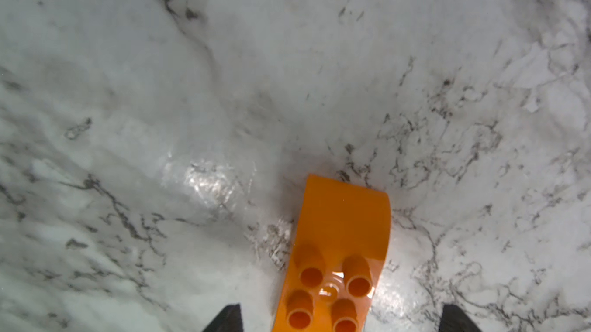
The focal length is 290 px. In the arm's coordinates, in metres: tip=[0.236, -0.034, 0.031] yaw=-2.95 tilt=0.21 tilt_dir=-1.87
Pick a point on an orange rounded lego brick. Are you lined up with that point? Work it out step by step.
Orange rounded lego brick: pixel (332, 263)
Going straight down, the gripper lands at: (335, 313)
Offset right in the image ~ -0.001 m
Offset up in the image ~ 0.016 m
Image right, in the arm's axes = (cos(yaw), sin(yaw)) = (cos(-2.95), sin(-2.95)) = (-0.982, -0.190)
Image up, in the arm's axes = (-sin(yaw), cos(yaw)) = (0.190, -0.982)
Move = offset right * image right + offset up * image up = -0.001 * (-0.982, -0.190) + 0.016 * (0.190, -0.982) = (0.004, -0.016) m
Target = tip + move = (0.236, -0.034) + (0.004, -0.016) = (0.240, -0.050) m
Distance to move = sqrt(0.004**2 + (-0.016)**2) = 0.016 m
Lined up (within 0.02 m)? 0.016 < 0.02, so yes
